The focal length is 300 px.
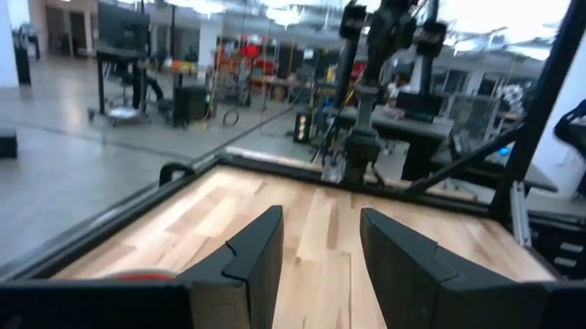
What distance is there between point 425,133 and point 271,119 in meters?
3.89

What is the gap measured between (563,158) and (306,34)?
355.7cm

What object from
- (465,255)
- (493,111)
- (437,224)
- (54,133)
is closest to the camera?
(465,255)

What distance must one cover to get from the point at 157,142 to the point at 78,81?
3.15 metres

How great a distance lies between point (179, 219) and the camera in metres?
0.52

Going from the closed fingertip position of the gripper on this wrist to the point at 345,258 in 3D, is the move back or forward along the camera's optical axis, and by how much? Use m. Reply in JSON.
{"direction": "forward", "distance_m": 0.376}

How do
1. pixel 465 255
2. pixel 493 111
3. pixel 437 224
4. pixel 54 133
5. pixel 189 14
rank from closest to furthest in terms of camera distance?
pixel 465 255 < pixel 437 224 < pixel 493 111 < pixel 54 133 < pixel 189 14

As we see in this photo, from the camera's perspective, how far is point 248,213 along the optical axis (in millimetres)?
579

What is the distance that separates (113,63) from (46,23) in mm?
2401

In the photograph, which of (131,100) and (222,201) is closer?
(222,201)

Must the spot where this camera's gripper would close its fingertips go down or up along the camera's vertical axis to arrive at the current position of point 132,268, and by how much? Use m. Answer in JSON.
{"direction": "down", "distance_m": 0.112}

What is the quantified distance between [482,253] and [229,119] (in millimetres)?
4818

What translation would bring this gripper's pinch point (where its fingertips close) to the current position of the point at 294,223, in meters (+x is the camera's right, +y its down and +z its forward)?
(-0.012, 0.087, 0.459)

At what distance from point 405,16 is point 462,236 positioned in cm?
44.9

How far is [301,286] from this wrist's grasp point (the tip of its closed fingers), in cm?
33.1

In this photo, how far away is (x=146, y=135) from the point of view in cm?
373.2

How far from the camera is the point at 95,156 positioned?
9.515 ft

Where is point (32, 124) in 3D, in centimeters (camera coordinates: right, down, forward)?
(-316.8, -52.6, 353.0)

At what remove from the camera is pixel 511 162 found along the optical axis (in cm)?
69.1

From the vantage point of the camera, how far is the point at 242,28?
14.302ft

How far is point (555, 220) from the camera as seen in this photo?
2.319 ft

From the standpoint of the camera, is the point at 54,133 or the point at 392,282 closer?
the point at 392,282

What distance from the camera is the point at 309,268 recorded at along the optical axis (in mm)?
446

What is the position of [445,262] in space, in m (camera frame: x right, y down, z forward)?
(0.033, 0.021, 0.065)

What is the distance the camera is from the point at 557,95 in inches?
24.63

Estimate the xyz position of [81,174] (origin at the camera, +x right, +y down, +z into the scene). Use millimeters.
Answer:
(-1840, 50, 2528)

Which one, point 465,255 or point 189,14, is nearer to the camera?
point 465,255
